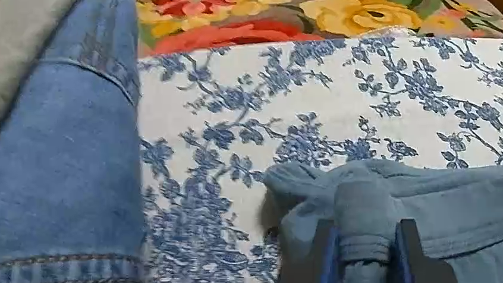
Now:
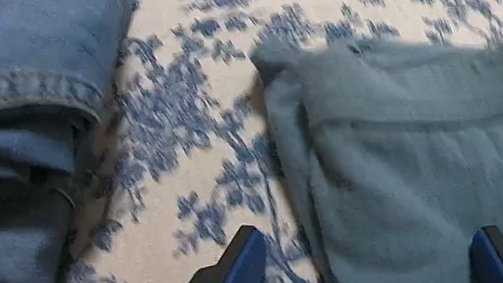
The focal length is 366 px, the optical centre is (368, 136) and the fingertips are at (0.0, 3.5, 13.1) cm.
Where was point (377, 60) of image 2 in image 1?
[398, 190]
